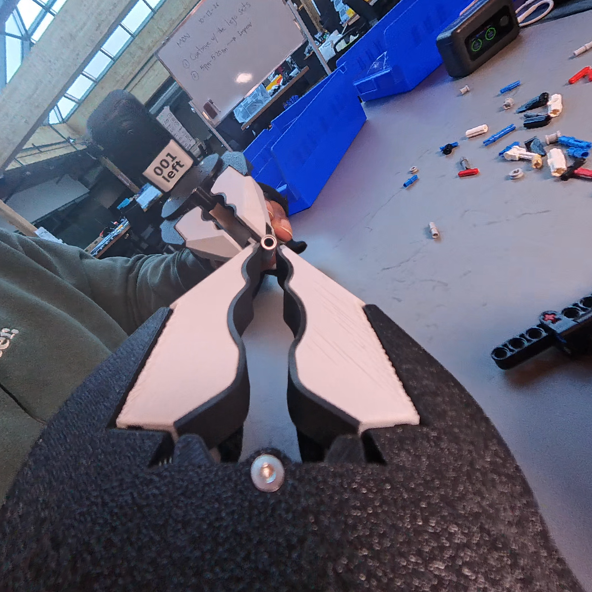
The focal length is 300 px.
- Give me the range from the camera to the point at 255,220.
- 17.2 centimeters
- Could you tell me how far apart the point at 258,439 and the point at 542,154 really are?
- 28.5 centimeters
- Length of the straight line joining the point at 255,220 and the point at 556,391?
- 15.8 centimeters
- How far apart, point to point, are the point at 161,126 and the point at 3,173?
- 647.2 centimeters
